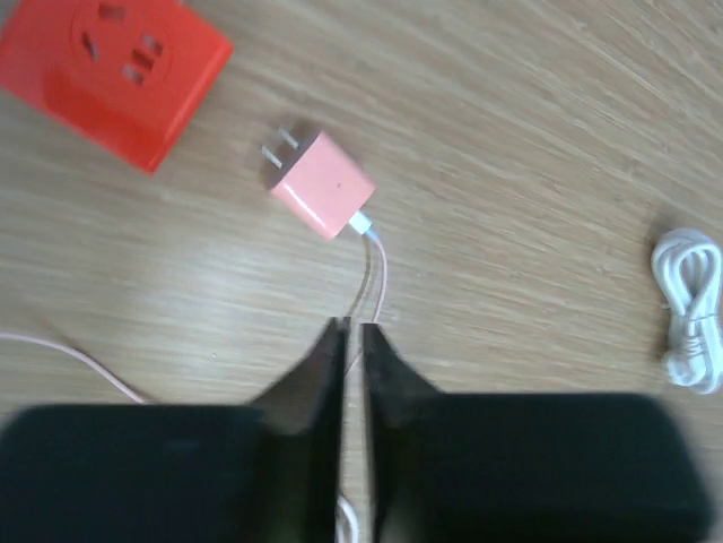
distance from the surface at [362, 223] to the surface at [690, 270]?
29.6 centimeters
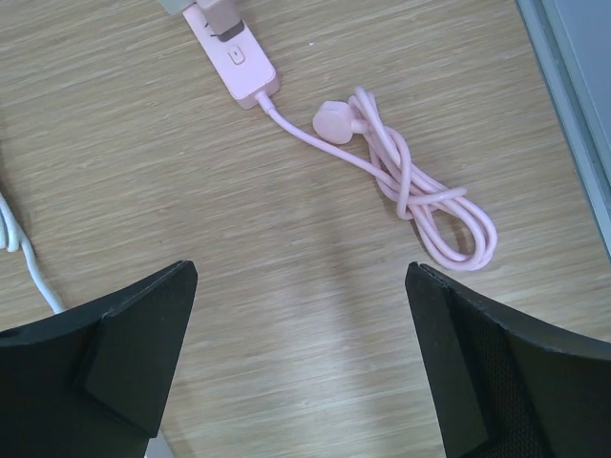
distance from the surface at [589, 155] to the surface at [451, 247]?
14.0 centimeters
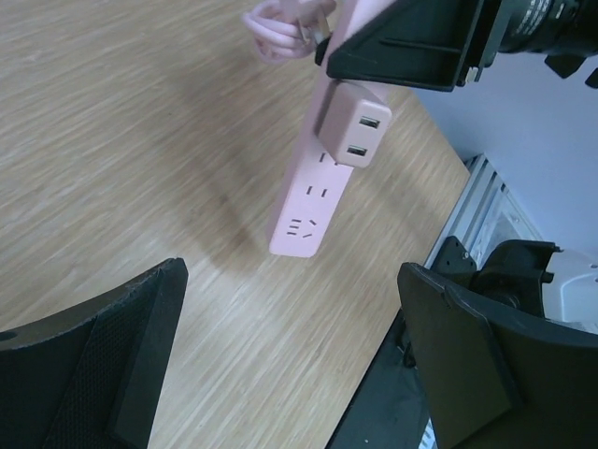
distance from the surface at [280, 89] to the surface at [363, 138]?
25.9 centimeters
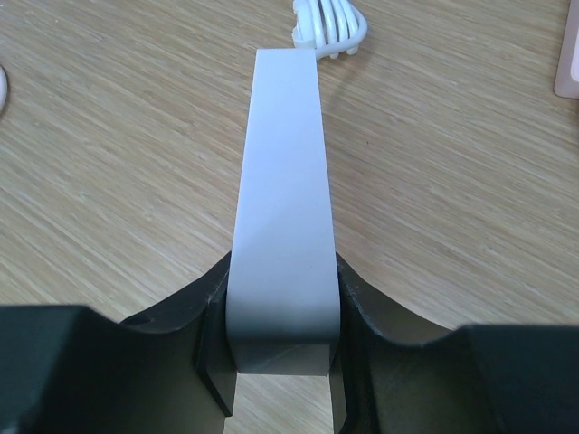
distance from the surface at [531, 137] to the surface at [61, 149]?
43.0 centimeters
